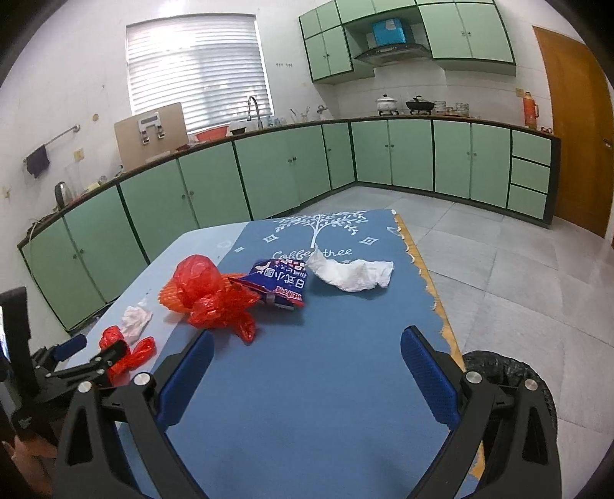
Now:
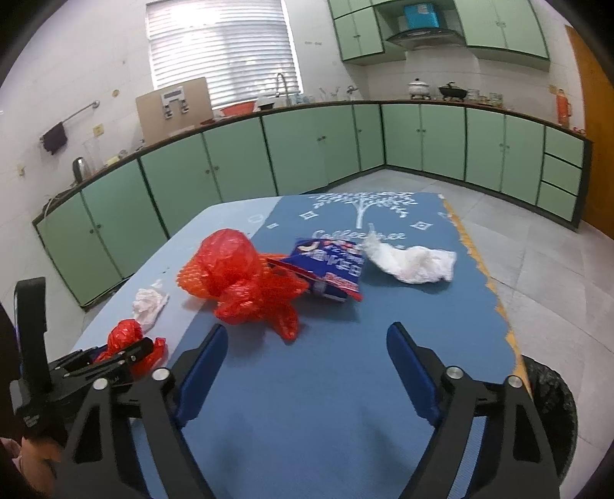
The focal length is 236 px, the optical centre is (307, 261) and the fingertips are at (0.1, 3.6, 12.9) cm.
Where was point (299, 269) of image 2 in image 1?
[254, 284]
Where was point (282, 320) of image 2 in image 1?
[242, 326]
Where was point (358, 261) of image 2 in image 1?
[303, 276]
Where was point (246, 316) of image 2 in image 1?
[212, 322]
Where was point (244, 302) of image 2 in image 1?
[210, 311]
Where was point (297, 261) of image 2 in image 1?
[252, 278]
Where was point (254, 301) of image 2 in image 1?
[218, 310]
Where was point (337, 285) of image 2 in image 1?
[285, 296]
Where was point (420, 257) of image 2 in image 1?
[359, 268]
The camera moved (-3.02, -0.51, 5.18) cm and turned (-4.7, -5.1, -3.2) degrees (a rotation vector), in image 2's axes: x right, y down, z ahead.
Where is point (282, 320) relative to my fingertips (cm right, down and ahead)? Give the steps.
In image 1: (242, 326)
Lens distortion: too large to triangulate
Estimated depth ~ 20.3 cm
Right of the camera ~ -2.2 cm
Down from the camera ~ 5.3 cm
Offset = (right, down, depth) - fingertips = (-2.2, 5.3, 20.3) - (0.1, 3.6, 12.9) = (-2.3, 1.7, 7.4) cm
Would the fingertips close on that exact spot? no
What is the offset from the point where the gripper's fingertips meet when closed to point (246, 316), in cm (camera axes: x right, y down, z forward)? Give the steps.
In image 1: (212, 322)
Lens distortion: too large to triangulate
Estimated depth ~ 18.1 cm
Right of the camera ~ -4.8 cm
Down from the camera ~ 4.4 cm
Offset = (right, down, depth) - fingertips = (-4.8, 4.4, 18.1) - (0.1, 3.6, 12.9) = (-4.9, 0.8, 5.2) cm
Would the fingertips close on that exact spot? no
